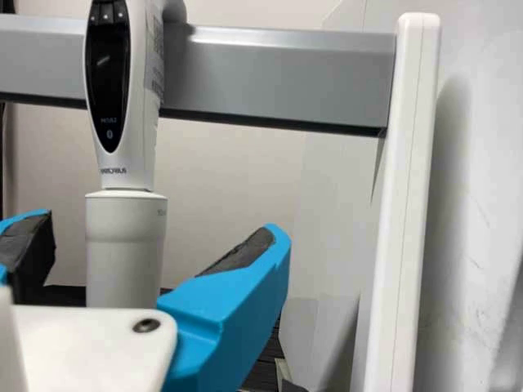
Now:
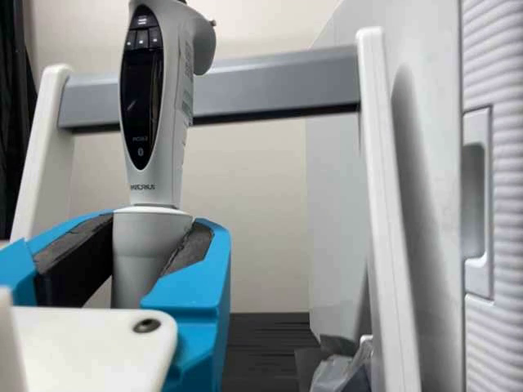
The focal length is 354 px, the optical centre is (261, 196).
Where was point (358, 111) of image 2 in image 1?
[381, 136]
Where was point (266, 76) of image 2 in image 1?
[259, 62]
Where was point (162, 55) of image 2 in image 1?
moved
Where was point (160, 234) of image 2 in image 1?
moved
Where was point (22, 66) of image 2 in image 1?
out of view
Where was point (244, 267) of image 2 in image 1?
[226, 243]
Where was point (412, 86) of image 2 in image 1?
[467, 112]
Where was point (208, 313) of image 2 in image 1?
on the gripper
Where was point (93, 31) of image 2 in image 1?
out of view
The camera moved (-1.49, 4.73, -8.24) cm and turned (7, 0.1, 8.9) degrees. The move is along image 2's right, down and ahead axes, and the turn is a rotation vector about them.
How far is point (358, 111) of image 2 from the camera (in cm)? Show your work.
In image 1: (381, 136)
Lens distortion: small
With the camera's turn undone = (381, 136) rotated by (-7, -0.1, -8.9) degrees = (371, 162)
Parallax in y = 162 - 111 = 51 px
Pixels from centre = 162 - 196 = -34 px
Depth = (focal length * move down - pixels from centre * move ahead) / parallax = (354 * 4.73 - (-34) * (-8.24)) / 51 = (1674.42 - 280.16) / 51 = 1394.26 / 51 = 27.3 cm
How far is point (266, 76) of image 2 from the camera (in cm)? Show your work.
In image 1: (259, 62)
Lens distortion: small
With the camera's turn undone = (259, 62) rotated by (-7, -0.1, -8.9) degrees = (242, 111)
Parallax in y = 111 - 76 = 35 px
Pixels from centre = 111 - 196 = -85 px
Depth = (focal length * move down - pixels from centre * move ahead) / parallax = (354 * 4.73 - (-85) * (-8.24)) / 35 = (1674.42 - 700.4) / 35 = 974.02 / 35 = 27.8 cm
